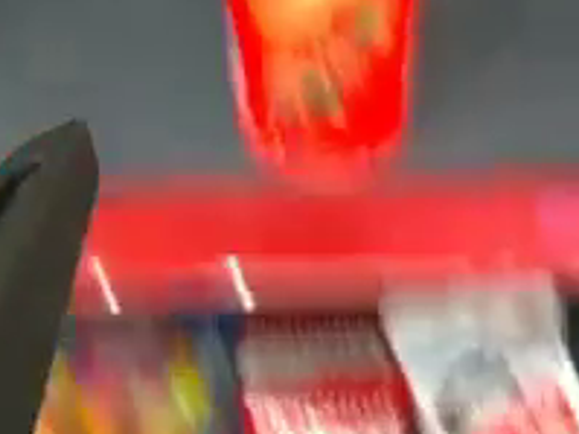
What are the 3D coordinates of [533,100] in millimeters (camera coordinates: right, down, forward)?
(98, -46, 373)

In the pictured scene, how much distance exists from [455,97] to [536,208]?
6.2 centimetres

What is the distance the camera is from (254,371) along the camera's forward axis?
73.4 cm

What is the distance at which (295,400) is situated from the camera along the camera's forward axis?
0.704 m

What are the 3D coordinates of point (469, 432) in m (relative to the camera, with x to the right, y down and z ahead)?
(0.129, 0.153, 0.675)

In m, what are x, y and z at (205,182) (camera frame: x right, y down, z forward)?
(-0.028, -0.012, 0.343)

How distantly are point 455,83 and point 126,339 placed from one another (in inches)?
17.02

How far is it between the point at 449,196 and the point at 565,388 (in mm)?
403

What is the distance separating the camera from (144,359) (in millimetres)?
731

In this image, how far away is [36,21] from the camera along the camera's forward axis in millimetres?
420

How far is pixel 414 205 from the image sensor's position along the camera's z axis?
0.340 meters

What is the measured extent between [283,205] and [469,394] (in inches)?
15.33

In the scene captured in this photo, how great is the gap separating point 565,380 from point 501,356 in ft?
0.165

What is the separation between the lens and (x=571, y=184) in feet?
1.109

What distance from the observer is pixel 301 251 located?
1.133 ft

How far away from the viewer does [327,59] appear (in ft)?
1.013

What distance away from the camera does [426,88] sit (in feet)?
1.250
